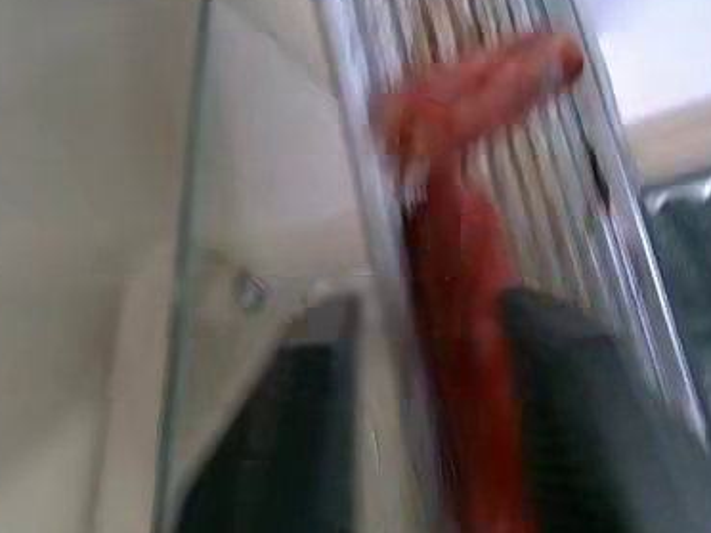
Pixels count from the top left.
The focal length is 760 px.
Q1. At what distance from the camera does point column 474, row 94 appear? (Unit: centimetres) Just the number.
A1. 11.7

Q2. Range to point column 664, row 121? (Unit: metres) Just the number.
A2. 0.279

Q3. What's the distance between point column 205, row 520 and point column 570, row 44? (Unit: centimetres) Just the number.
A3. 12.7

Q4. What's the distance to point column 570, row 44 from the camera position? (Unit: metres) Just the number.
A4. 0.155

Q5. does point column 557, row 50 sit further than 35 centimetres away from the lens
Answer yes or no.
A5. no

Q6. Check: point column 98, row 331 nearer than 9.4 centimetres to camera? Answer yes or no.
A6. no

